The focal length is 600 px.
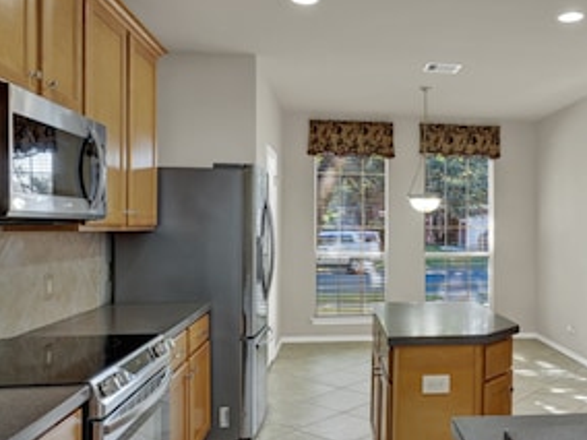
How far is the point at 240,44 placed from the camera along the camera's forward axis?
4.18 metres

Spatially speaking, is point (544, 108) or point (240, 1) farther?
point (544, 108)

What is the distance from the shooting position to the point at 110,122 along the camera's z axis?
3.29m

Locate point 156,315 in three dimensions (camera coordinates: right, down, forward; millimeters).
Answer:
(-689, 505, 3442)

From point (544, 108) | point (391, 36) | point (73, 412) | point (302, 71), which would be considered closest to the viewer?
point (73, 412)

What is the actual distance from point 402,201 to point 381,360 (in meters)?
3.92

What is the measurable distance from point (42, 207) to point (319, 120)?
4.71 meters

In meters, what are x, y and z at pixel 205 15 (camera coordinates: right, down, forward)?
(-0.46, -1.17, 3.63)

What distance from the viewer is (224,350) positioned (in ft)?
12.7

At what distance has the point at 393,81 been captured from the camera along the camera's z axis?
16.7ft

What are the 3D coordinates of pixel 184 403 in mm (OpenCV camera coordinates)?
(-529, 960, 3345)

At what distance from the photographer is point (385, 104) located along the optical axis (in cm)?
609

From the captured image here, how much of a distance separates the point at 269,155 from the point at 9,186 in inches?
143

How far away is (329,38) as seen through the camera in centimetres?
394

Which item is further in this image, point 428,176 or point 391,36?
point 428,176

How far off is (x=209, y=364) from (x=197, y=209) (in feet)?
3.10

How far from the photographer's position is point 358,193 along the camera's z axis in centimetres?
689

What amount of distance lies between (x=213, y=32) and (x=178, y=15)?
0.32 m

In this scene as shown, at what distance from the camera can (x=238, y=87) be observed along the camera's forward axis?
4461mm

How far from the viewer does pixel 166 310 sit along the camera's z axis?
359 centimetres

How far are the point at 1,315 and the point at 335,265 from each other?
14.5 feet

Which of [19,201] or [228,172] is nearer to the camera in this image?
[19,201]

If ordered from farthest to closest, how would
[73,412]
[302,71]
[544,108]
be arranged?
[544,108] → [302,71] → [73,412]
